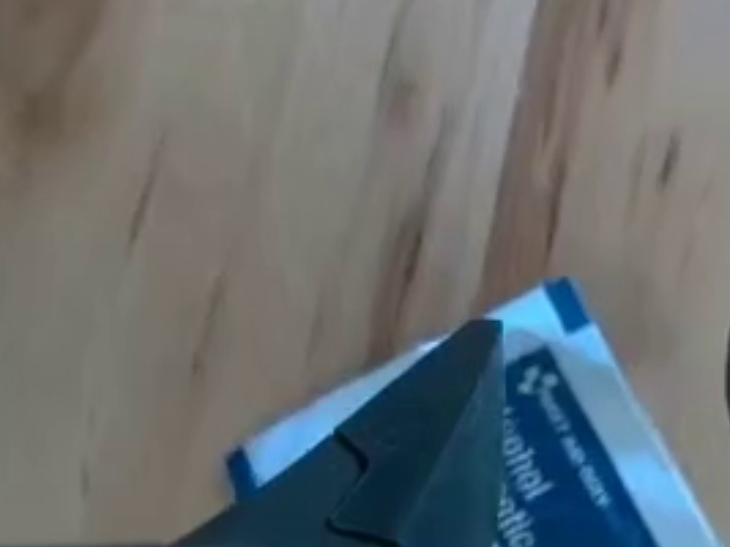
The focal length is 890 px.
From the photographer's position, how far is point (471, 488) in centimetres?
8.3

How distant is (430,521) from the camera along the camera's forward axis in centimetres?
6.8

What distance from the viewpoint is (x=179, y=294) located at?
12.7 centimetres

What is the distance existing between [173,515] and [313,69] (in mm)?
62

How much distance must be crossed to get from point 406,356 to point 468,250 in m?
0.017

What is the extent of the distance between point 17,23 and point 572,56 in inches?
2.99

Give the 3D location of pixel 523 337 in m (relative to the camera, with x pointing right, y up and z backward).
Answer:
(0.021, -0.008, -0.116)

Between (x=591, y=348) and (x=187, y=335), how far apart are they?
0.054 meters

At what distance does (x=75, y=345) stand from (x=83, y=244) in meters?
0.014

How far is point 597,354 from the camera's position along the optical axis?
0.115 meters

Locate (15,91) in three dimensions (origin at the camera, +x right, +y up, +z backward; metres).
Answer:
(-0.046, 0.025, -0.131)

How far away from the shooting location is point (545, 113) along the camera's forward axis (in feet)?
0.384

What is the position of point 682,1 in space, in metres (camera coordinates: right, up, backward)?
(0.043, 0.037, -0.113)

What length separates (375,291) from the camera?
0.401 ft

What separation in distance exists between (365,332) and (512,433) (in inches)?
0.94

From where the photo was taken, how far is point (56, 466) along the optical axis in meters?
0.131

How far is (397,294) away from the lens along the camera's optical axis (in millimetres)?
122

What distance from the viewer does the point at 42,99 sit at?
0.426 feet
